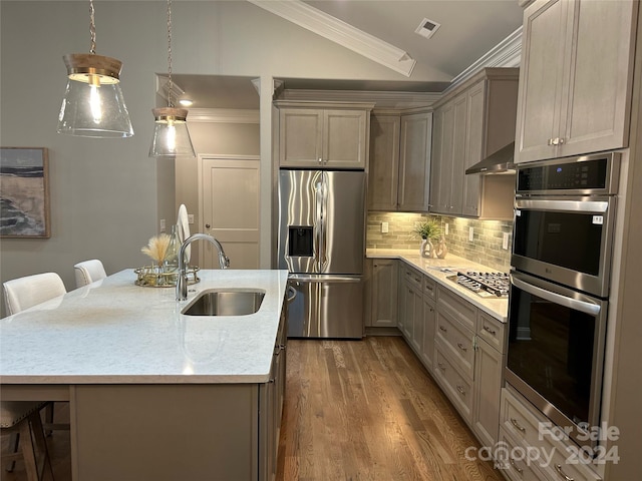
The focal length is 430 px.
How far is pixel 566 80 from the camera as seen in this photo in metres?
1.72

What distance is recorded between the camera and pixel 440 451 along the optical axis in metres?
2.54

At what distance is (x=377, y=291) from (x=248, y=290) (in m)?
2.27

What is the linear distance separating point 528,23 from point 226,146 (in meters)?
4.66

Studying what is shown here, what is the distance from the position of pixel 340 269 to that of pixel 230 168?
2607 mm

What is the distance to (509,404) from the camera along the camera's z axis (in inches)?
84.5

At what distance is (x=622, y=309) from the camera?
56.7 inches

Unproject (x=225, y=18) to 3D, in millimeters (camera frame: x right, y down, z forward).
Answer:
(-919, -2131, 4102)

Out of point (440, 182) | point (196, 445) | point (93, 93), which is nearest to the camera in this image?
point (196, 445)

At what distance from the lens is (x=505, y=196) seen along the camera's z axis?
3195 millimetres

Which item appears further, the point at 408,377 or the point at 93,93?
the point at 408,377

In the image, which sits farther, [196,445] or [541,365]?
[541,365]

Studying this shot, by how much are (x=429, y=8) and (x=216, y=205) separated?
3920 mm

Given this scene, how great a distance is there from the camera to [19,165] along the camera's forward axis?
4.09m

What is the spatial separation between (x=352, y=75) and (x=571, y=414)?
3523 mm

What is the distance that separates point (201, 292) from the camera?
251cm

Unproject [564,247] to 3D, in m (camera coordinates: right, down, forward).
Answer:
(0.97, 0.03, 1.70)

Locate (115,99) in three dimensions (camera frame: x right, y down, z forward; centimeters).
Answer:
(-83, -57, 173)

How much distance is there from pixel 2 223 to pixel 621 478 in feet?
16.4

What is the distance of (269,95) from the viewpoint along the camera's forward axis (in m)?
4.21

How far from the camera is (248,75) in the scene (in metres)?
4.16

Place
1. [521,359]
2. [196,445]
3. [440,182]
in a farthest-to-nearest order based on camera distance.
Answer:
[440,182], [521,359], [196,445]

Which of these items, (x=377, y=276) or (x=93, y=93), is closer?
(x=93, y=93)
